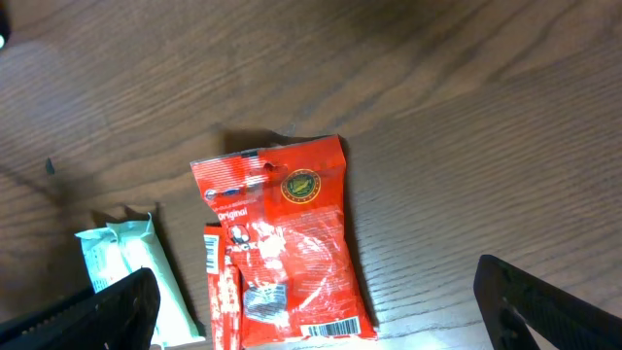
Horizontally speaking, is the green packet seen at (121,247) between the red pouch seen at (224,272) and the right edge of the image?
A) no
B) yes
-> A) no
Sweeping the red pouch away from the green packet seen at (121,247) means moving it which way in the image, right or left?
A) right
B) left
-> A) right
